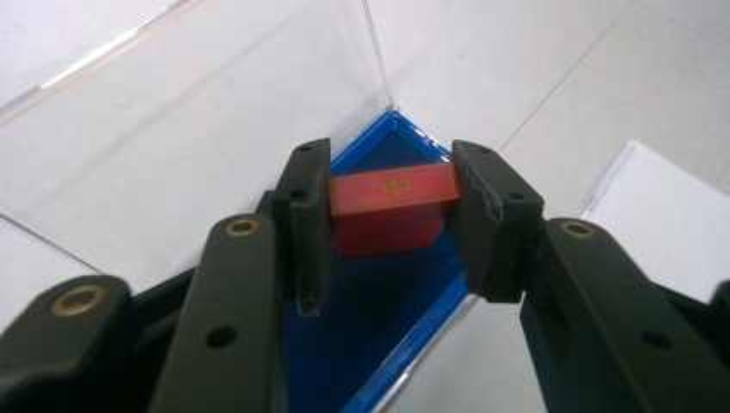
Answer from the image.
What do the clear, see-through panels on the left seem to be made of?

They seem to be made of clear plastic, such as acrylic.

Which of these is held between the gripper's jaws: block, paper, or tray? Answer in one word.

Block

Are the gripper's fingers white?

No, the gripper's fingers are dark grey or black.

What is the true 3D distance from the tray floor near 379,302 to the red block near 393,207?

Best guess: 2.4 in.

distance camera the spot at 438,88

About 8.2 in from the camera.

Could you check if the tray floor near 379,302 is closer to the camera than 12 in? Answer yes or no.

Yes.

